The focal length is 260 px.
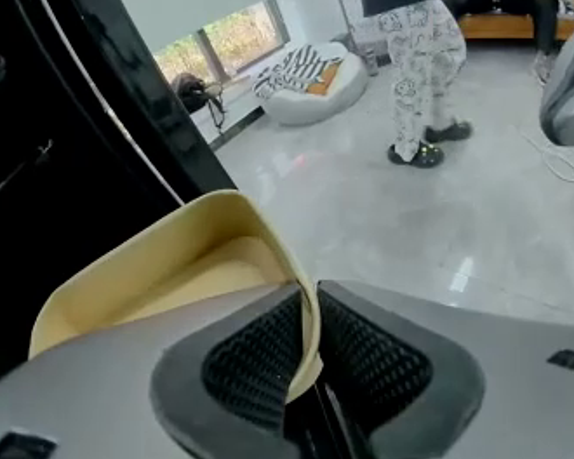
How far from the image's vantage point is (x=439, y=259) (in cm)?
86.3

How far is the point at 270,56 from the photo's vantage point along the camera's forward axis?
214.2 cm

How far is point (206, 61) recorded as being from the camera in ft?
6.50

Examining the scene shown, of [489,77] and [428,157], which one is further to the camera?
[489,77]

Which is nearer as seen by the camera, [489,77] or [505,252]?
[505,252]

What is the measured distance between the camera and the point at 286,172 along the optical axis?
1.55 m

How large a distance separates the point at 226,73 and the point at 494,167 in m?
2.29

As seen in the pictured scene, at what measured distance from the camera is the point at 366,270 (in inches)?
38.21

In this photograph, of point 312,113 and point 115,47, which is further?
point 312,113

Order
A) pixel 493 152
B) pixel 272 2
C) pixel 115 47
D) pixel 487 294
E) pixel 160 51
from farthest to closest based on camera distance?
pixel 272 2 > pixel 160 51 > pixel 493 152 > pixel 487 294 > pixel 115 47

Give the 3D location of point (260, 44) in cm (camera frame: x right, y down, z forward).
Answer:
(-31.7, -185.6, 222.6)

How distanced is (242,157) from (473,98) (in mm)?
1653

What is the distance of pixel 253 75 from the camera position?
195.0 centimetres

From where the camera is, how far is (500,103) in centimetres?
112.5

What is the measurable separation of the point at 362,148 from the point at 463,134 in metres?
0.56

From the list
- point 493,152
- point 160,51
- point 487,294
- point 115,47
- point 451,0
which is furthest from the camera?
point 160,51

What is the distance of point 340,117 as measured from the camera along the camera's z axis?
170.6 cm

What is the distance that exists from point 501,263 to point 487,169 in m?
0.47

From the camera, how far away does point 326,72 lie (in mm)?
1769

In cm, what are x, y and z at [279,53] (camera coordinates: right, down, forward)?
(-11.2, -177.4, 226.3)

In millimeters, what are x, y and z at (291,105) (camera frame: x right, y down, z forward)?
(21, -889, 1743)

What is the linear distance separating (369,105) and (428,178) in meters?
0.89

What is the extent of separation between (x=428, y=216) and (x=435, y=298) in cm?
34.0
